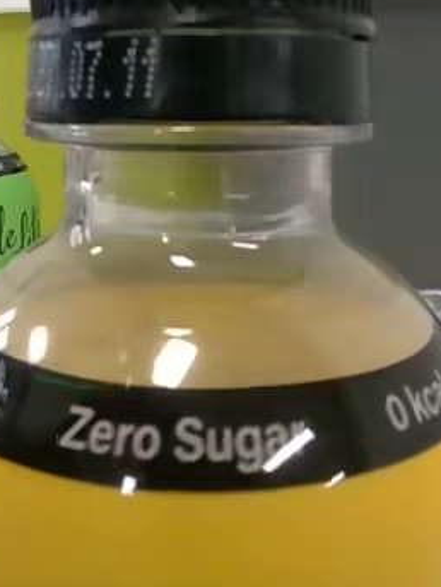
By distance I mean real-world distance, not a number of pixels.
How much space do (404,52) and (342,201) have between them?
0.067 metres

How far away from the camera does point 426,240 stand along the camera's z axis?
29.9 centimetres

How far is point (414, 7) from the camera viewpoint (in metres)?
0.263

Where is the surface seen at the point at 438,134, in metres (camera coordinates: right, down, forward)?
(0.089, -0.065, 0.281)

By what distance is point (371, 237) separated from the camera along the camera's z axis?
307 mm

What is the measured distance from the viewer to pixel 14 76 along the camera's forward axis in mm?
345

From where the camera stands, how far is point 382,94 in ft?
0.919

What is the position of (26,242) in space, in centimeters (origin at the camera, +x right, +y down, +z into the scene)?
(-7.1, -1.9, 24.5)

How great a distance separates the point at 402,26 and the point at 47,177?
196 millimetres

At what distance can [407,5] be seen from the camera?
26.3cm

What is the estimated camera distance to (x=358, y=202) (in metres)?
0.303

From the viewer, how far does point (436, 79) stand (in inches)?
10.69

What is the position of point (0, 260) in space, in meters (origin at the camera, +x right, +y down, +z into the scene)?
(-0.078, -0.011, 0.235)

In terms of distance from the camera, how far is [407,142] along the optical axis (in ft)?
0.935
